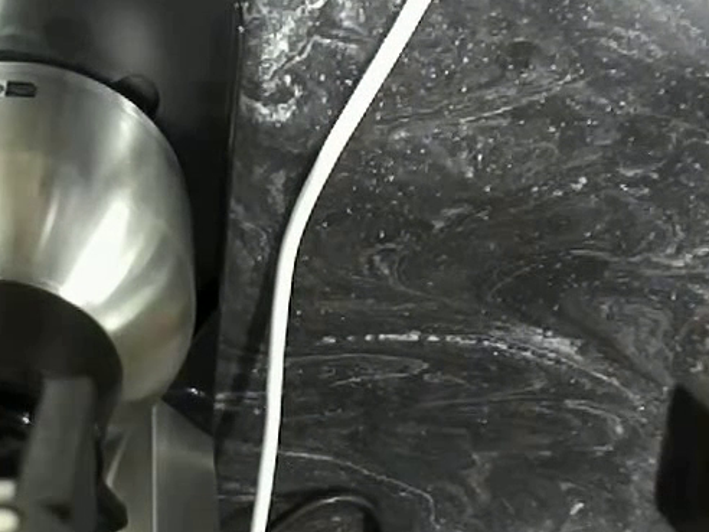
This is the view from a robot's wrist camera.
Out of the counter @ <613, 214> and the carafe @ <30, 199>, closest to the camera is the carafe.
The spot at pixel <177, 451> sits 567 millimetres from the camera.
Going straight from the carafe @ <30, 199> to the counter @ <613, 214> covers 336 millimetres.
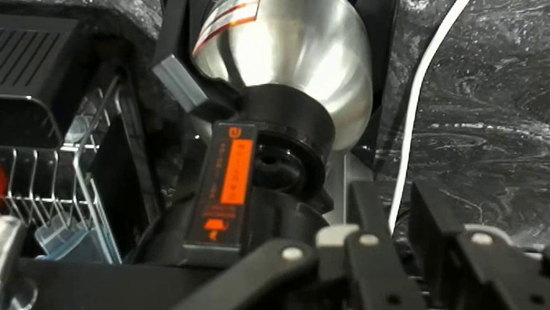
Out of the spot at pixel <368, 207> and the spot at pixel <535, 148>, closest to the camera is the spot at pixel <368, 207>.
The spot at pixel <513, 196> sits 700 millimetres from the camera.
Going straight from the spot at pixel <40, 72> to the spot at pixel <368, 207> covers 373 millimetres.
